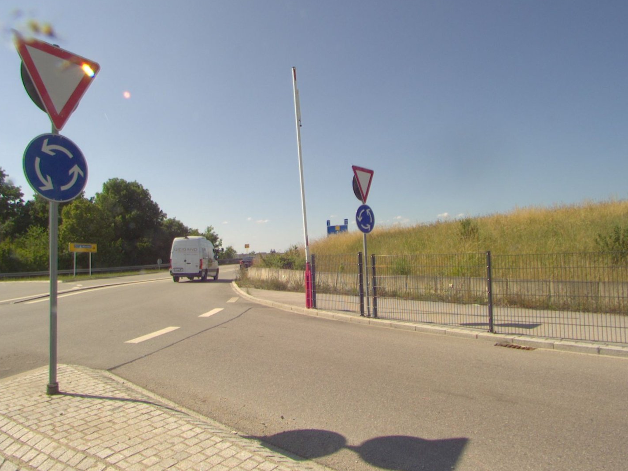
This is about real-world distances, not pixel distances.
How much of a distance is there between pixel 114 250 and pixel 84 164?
1985 inches

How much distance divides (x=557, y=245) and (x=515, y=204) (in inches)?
262

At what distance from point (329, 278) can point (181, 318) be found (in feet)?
26.4

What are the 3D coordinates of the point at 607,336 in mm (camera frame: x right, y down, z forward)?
(4856, 1625, 7626)

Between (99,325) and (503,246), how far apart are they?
14.9 metres

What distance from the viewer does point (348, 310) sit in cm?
1076

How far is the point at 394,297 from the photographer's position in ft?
45.8

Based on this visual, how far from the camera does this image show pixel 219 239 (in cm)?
7262

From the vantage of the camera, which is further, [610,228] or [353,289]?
[610,228]

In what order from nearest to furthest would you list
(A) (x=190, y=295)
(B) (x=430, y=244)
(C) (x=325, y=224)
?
(A) (x=190, y=295)
(B) (x=430, y=244)
(C) (x=325, y=224)

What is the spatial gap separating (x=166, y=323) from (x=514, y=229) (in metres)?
16.1

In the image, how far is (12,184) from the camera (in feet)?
193

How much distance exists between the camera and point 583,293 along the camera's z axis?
11.0m

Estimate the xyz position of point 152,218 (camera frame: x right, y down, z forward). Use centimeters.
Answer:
(-2510, -261, 6537)

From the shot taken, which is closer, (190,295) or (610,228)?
(190,295)

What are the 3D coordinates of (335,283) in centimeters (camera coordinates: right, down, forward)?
(77, 173, 1641)

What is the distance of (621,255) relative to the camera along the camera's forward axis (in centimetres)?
1414

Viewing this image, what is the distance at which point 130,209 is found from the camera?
206 ft

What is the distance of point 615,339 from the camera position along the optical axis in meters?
7.26

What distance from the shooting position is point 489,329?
8.18 m

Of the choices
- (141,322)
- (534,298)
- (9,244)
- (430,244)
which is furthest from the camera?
(9,244)

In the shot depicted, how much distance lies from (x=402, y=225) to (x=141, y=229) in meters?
47.7

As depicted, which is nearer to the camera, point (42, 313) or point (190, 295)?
point (42, 313)
